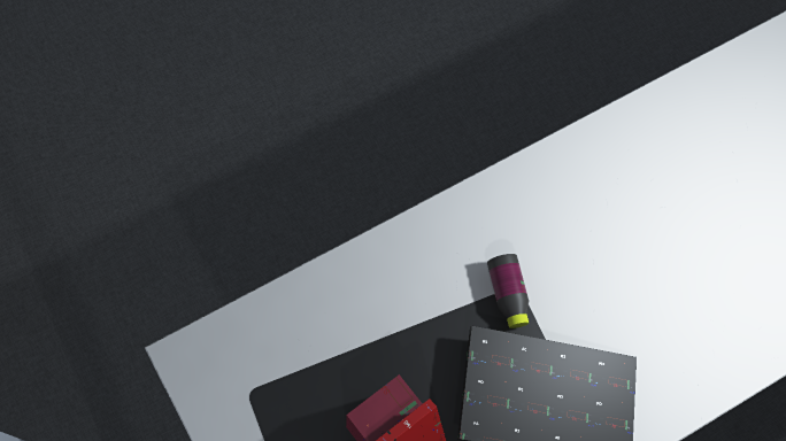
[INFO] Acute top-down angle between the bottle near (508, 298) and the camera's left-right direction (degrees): 78°
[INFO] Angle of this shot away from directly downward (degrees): 22°
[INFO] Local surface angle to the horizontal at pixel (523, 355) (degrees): 9°
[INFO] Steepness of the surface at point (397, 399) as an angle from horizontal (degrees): 0°
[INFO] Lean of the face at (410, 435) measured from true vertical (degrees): 21°
